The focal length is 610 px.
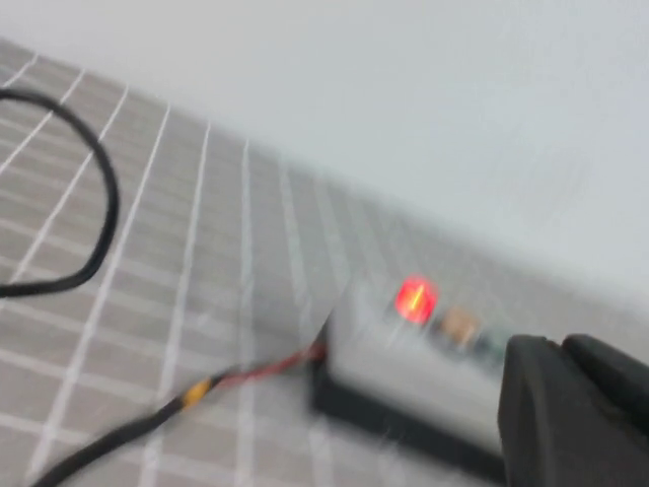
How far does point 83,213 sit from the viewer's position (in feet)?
1.545

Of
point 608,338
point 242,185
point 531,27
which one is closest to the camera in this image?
point 242,185

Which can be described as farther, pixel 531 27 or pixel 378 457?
pixel 531 27

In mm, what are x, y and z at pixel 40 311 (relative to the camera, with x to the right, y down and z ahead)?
(-159, 35, 355)

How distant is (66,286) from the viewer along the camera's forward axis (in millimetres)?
332

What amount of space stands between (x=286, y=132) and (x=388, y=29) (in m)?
0.172

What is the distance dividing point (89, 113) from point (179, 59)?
13.6 cm

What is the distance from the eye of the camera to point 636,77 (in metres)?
0.768

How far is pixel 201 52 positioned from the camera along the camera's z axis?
2.371 ft

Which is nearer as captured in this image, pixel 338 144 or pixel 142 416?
pixel 142 416

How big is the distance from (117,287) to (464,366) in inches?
9.09

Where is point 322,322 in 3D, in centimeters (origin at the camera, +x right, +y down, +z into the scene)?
(0.4, 5.7, 49.4)

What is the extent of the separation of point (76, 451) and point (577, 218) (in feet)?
2.496

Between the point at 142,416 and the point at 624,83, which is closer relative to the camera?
the point at 142,416

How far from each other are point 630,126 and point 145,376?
711 mm

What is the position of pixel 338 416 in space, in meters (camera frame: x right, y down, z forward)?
(0.012, 0.101, 0.379)

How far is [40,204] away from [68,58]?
332mm

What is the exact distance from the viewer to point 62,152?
1.793 ft

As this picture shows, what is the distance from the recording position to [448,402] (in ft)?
1.226

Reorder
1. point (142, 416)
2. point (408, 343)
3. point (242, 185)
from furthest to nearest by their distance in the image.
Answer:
point (242, 185) > point (408, 343) > point (142, 416)

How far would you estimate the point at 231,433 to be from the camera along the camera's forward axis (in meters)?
0.343

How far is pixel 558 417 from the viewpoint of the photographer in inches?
3.32

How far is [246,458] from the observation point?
0.334 meters
